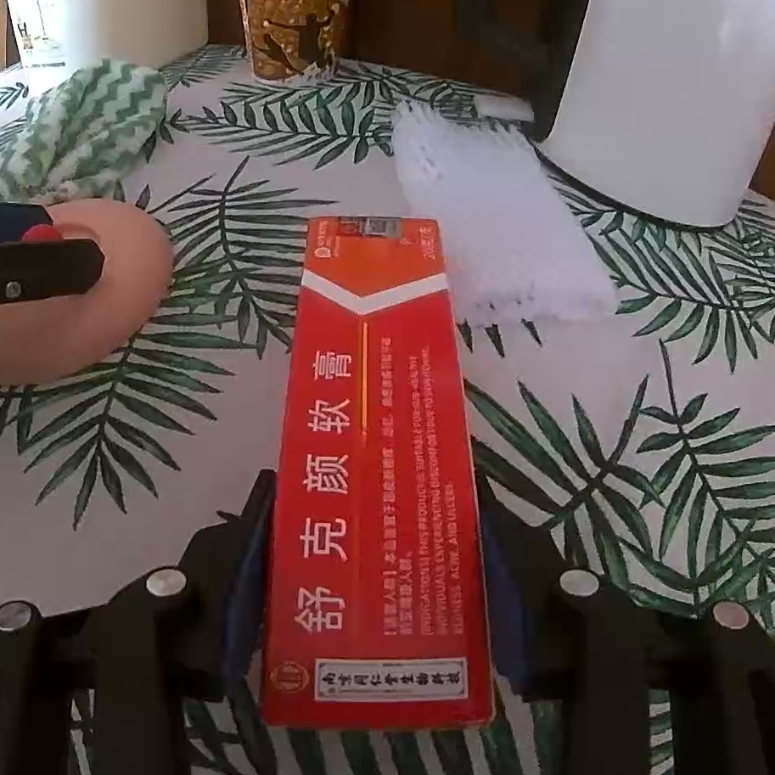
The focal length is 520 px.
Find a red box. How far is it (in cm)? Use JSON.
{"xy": [378, 633], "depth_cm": 8.6}
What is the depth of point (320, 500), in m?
0.104
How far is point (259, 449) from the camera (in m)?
0.143
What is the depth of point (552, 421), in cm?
15.4
